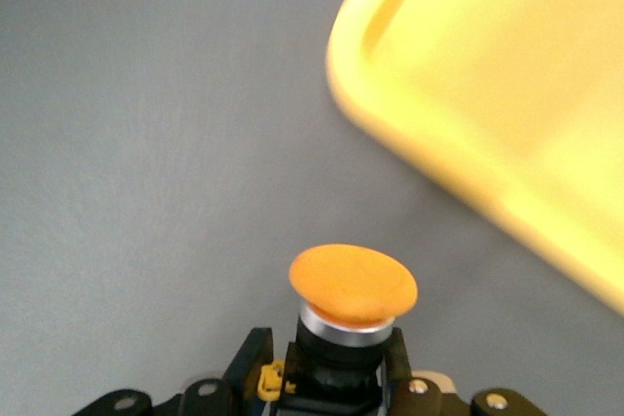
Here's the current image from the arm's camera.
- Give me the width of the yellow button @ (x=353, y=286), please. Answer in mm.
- around 38 millimeters
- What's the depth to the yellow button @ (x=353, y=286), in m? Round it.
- around 0.13 meters
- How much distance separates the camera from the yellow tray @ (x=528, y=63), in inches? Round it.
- around 9 inches
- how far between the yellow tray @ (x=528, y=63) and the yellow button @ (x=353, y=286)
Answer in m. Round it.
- around 0.18 meters
